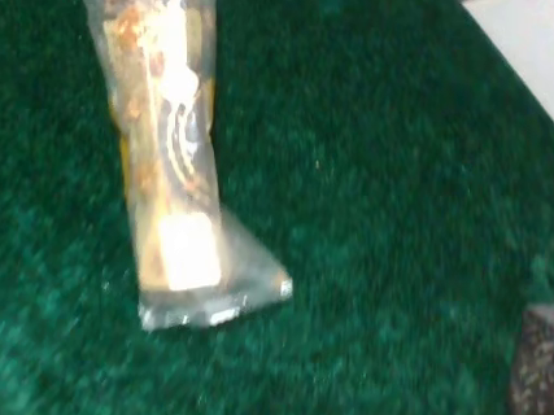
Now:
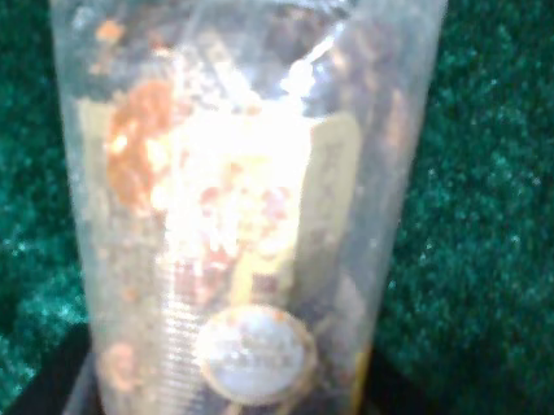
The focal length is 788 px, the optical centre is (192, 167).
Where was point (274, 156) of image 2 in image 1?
[172, 21]
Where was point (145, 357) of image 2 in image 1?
[141, 93]
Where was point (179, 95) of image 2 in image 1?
[140, 10]
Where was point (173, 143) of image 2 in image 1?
[141, 25]
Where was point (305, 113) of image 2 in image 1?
[179, 8]
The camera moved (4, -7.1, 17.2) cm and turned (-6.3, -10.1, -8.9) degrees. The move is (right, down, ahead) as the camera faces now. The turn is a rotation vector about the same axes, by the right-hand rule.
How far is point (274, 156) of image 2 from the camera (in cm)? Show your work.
In image 1: (172, 21)
Lens distortion: small
Corrected for the turn = (172, 21) rotated by (6.3, 10.1, 8.9) degrees = (344, -64)
Parallax in y = -64 - 156 = -220 px
Pixels from centre = -64 - 167 = -231 px
Depth = (focal length * move down - pixels from centre * move ahead) / parallax = (788 * (-7.1) - (-231) * 17.2) / (-220) = (-5594.8 - (-3973.2)) / (-220) = -1621.6 / (-220) = 7.4 cm
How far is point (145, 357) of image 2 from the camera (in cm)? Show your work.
In image 1: (141, 93)
Lens distortion: small
Corrected for the turn = (141, 93) rotated by (6.3, 10.1, 8.9) degrees = (299, 8)
Parallax in y = 8 - 357 = -349 px
Pixels from centre = 8 - 167 = -159 px
Depth = (focal length * move down - pixels from centre * move ahead) / parallax = (788 * (-7.1) - (-159) * 17.2) / (-349) = (-5594.8 - (-2734.8)) / (-349) = -2860 / (-349) = 8.2 cm
